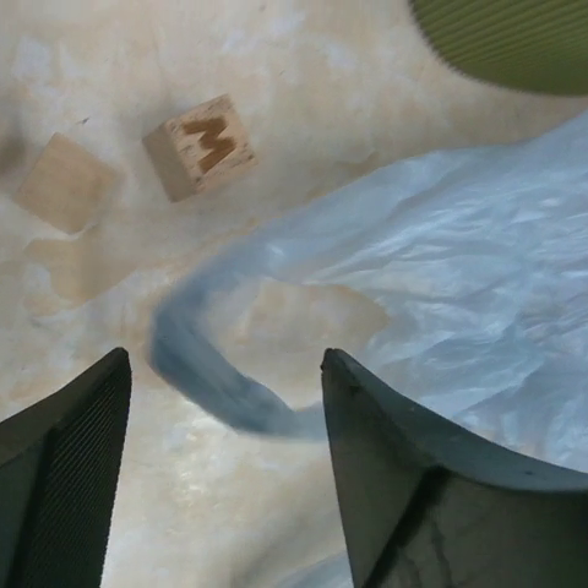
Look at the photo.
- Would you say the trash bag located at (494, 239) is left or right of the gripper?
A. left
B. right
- B
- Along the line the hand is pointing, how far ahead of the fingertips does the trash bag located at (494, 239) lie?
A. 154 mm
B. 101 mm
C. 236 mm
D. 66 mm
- B
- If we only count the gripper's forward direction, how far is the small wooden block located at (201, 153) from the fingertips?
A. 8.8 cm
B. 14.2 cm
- A
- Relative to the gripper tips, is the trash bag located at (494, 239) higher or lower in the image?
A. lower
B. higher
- B
